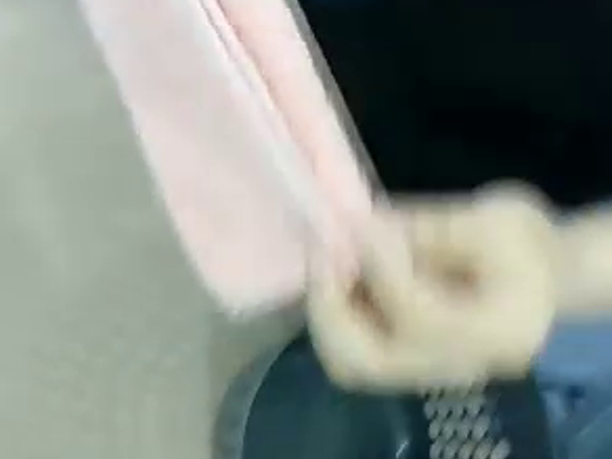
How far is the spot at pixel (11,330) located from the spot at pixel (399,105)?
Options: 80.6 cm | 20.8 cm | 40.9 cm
40.9 cm
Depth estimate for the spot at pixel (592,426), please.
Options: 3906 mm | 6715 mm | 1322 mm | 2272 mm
1322 mm
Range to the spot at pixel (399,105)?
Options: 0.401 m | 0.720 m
0.720 m
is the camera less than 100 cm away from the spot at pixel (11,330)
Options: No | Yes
Yes
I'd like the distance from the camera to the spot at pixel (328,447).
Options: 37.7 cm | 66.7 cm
66.7 cm
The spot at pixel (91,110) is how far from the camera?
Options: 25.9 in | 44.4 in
25.9 in
